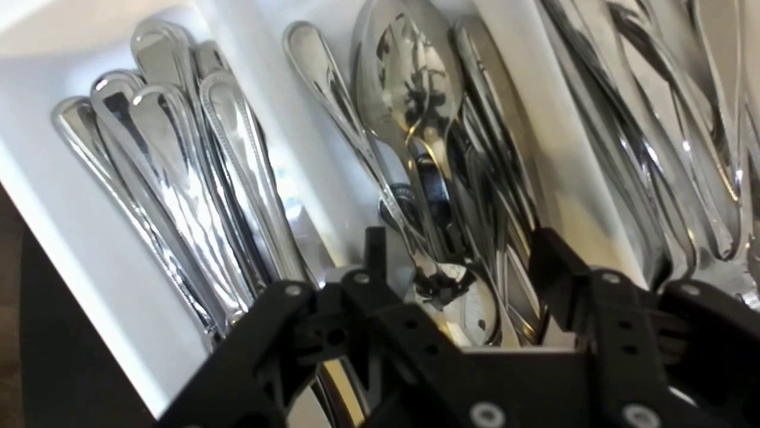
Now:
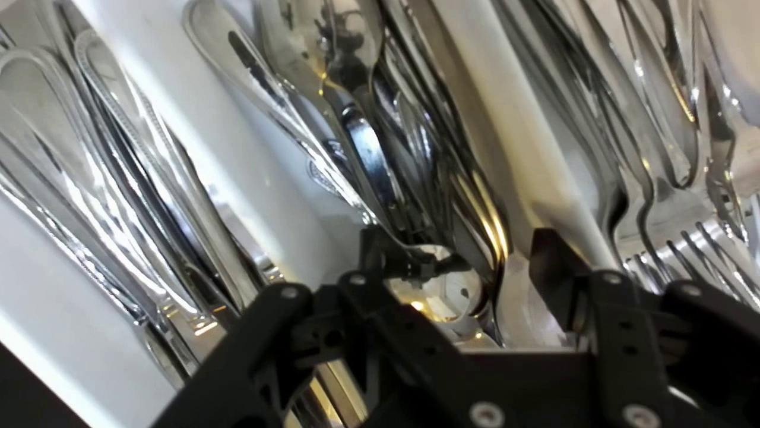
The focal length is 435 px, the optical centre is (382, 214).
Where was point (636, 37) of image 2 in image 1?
[686, 121]
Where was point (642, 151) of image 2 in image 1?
[687, 221]
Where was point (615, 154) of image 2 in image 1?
[661, 221]
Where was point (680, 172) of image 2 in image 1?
[722, 245]
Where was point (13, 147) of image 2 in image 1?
[133, 164]
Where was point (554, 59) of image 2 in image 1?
[610, 132]
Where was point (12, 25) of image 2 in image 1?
[153, 65]
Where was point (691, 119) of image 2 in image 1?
[734, 198]
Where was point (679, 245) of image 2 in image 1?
hidden
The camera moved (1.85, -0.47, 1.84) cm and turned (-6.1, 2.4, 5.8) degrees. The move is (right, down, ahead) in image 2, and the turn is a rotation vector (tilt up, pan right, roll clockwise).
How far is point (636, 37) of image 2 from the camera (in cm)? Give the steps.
Same point in image 1: (686, 121)
Lens distortion: small
With the camera's turn undone = (686, 121) rotated by (6.1, -2.4, -5.8) degrees = (656, 45)
Disparity in x = 656 - 636 = 20 px
Pixels from centre = 656 - 382 = 274 px
Depth = (focal length * move right - pixels from centre * move ahead) / disparity = (435 * 1.85 - 274 * 1.84) / 20 = (804.75 - 504.16) / 20 = 300.59 / 20 = 15.0 cm
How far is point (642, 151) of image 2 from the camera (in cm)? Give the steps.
Same point in image 1: (687, 221)
Lens distortion: small
With the camera's turn undone = (687, 221) rotated by (6.1, -2.4, -5.8) degrees = (660, 146)
Disparity in x = 660 - 642 = 18 px
Pixels from centre = 660 - 382 = 278 px
Depth = (focal length * move right - pixels from centre * move ahead) / disparity = (435 * 1.85 - 278 * 1.84) / 18 = (804.75 - 511.52) / 18 = 293.23 / 18 = 16.3 cm
